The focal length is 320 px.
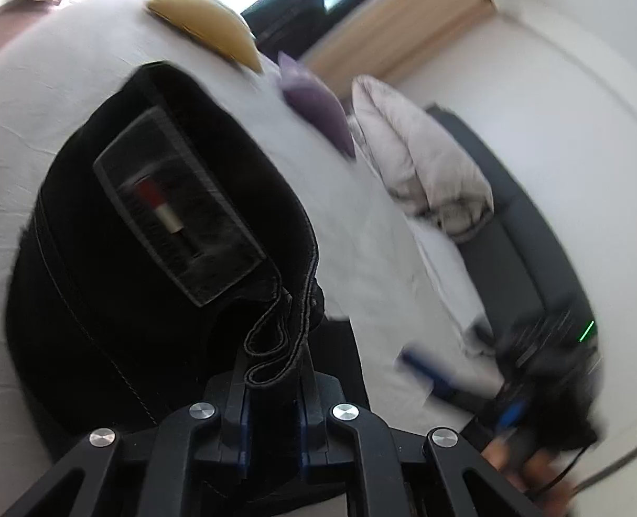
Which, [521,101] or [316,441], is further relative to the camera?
[521,101]

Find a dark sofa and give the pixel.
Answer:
[525, 256]

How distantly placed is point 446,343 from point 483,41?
291.4 cm

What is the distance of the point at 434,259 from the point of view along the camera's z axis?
1456 mm

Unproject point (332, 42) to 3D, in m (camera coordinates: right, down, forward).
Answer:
(0.185, -1.799, 2.274)

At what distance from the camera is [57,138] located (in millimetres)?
256

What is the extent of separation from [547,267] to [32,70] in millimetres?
2044

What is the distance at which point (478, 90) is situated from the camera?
2.244 metres

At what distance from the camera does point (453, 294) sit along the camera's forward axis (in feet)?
4.522

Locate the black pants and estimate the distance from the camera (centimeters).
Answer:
(158, 256), 11.1 centimeters

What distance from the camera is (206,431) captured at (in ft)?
0.227

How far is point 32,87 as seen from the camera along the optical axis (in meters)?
0.245

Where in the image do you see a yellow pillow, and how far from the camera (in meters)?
(205, 28), 0.785 meters

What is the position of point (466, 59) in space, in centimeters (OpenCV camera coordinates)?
(144.6, -182.2, 236.9)

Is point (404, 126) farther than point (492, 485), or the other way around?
point (404, 126)

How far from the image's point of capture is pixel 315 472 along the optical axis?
0.065 metres

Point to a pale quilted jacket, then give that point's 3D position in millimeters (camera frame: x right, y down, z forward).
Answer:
(420, 162), at (509, -470, 1495)

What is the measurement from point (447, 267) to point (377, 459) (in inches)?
62.26

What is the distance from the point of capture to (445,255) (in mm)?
1576

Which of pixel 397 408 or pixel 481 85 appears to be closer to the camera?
pixel 397 408

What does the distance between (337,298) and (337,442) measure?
1.671 ft
